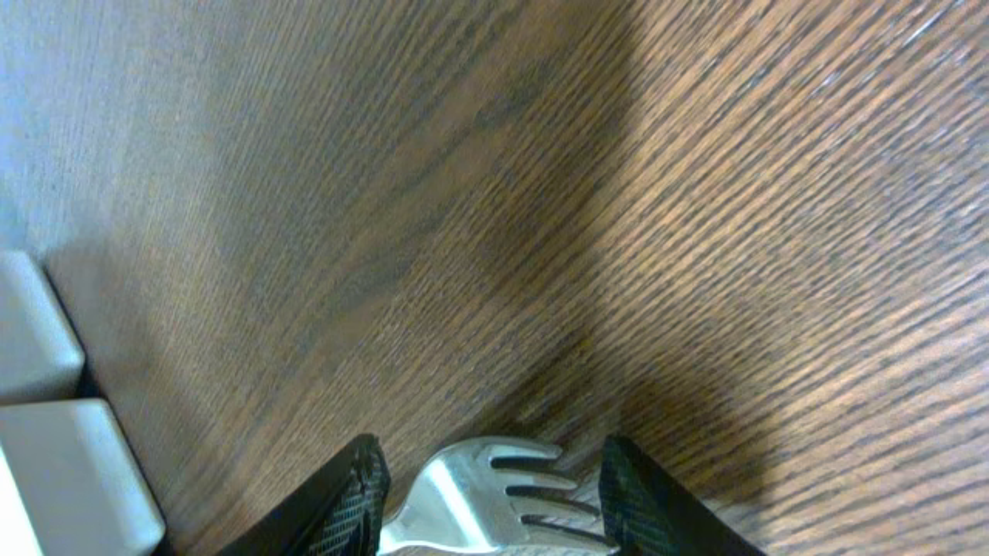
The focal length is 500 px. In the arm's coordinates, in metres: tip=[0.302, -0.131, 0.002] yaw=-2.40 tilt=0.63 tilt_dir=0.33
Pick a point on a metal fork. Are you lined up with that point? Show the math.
Metal fork: pixel (461, 515)
Going straight down, the gripper lands at: (533, 424)
Offset right in the image ≈ -0.011 m
Offset up in the image ≈ -0.020 m
Image right, in the arm's axes = (cos(yaw), sin(yaw)) = (cos(-2.40), sin(-2.40)) = (-0.737, -0.675)
Image up, in the arm's axes = (-sin(yaw), cos(yaw)) = (0.675, -0.737)
Move = offset right × image right + offset up × image up = -0.011 × (-0.737, -0.675) + (-0.020) × (0.675, -0.737) = (-0.005, 0.022) m
Target = tip + move = (0.302, -0.131) + (-0.005, 0.022) = (0.297, -0.109) m
Length of the move = √((-0.005)² + 0.022²) = 0.023 m
Lined up (within 0.02 m)? 0.023 ≥ 0.02, so no
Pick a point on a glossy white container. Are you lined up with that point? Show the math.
Glossy white container: pixel (42, 357)
Going straight down, the gripper lands at: (533, 424)
Offset right in the image ≈ -0.272 m
Offset up in the image ≈ -0.037 m, after correcting for the viewing angle (in raw pixels, the point is above the landing spot)
Image right, in the arm's axes = (cos(yaw), sin(yaw)) = (cos(-2.40), sin(-2.40)) = (-0.737, -0.675)
Image up, in the arm's axes = (-sin(yaw), cos(yaw)) = (0.675, -0.737)
Move = offset right × image right + offset up × image up = -0.272 × (-0.737, -0.675) + (-0.037) × (0.675, -0.737) = (0.175, 0.211) m
Target = tip + move = (0.302, -0.131) + (0.175, 0.211) = (0.477, 0.080) m
Length of the move = √(0.175² + 0.211²) = 0.274 m
Lined up (within 0.02 m)? 0.274 ≥ 0.02, so no
